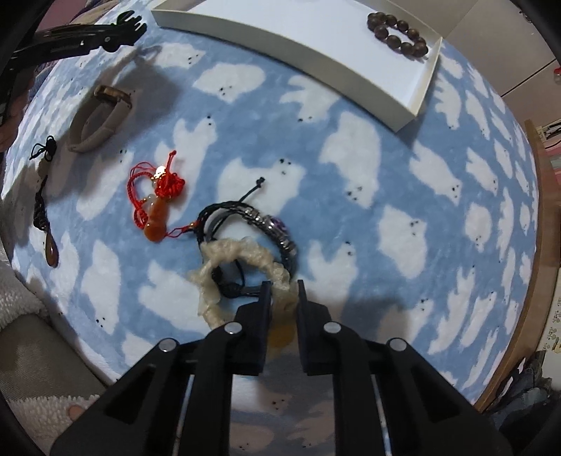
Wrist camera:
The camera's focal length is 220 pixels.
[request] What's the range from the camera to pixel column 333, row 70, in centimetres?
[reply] 13.7 centimetres.
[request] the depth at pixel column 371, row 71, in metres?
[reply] 0.165 metres.
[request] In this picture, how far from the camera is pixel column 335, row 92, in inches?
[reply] 6.3 inches.
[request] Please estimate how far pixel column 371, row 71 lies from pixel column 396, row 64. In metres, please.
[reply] 0.049 metres.
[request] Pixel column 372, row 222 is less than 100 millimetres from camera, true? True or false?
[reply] False.
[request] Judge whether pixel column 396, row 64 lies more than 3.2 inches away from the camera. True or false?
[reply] True.
